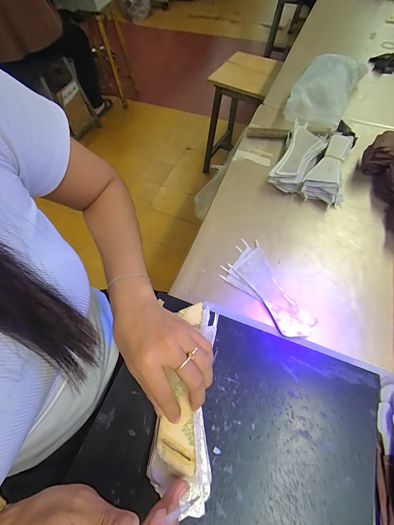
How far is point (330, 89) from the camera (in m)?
0.607
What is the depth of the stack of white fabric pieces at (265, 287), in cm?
40.1
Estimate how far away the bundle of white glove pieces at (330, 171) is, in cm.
51.0
